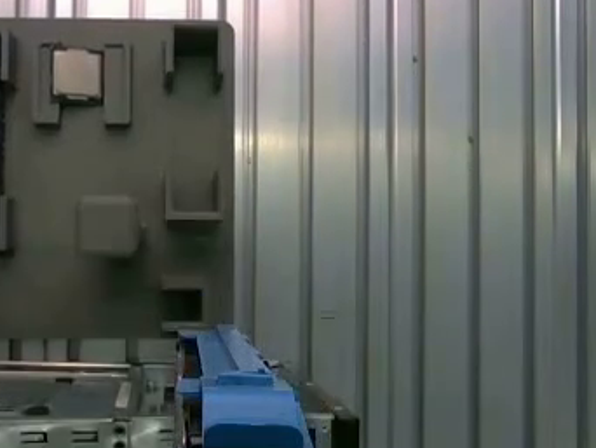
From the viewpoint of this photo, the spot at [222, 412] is 12.4 cm away.
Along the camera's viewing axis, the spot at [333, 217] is 49.5 cm out.
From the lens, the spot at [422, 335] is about 50.3 cm away.
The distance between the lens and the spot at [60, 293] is 44.8 cm.
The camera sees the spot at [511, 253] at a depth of 51.8 cm.
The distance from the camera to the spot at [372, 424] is 49.2 cm.
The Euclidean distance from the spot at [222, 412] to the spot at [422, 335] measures 39.4 cm.
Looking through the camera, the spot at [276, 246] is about 48.6 cm away.
